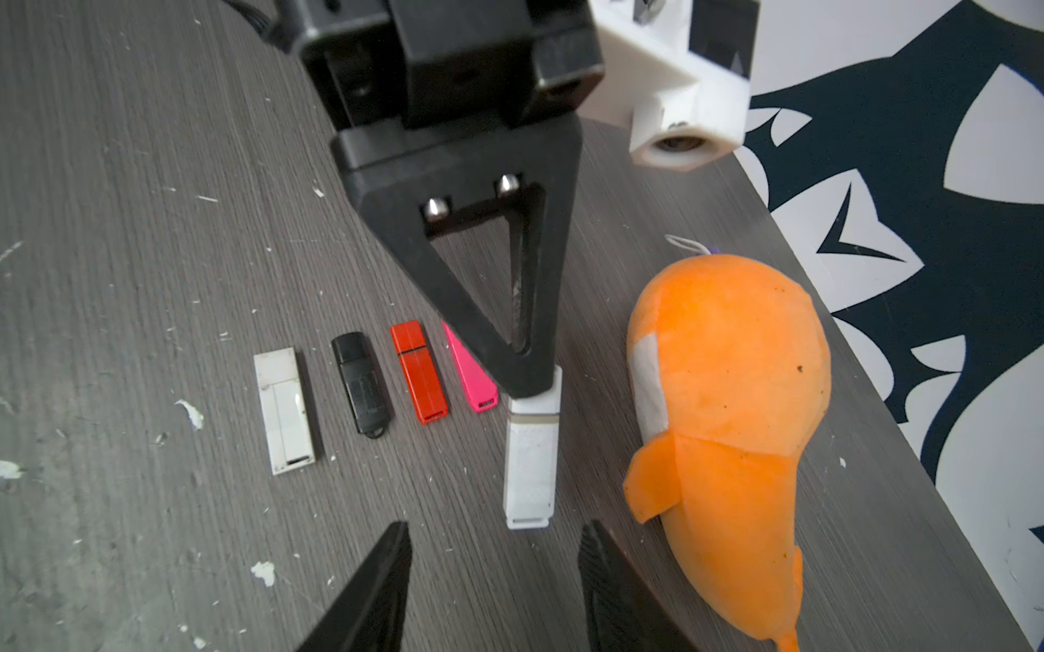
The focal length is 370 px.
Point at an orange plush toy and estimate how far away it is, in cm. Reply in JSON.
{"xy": [726, 343], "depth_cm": 18.5}
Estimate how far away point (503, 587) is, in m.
0.189
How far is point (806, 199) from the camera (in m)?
0.399
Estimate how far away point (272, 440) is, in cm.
17.2
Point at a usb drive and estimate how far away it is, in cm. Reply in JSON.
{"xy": [356, 365], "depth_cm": 19.6}
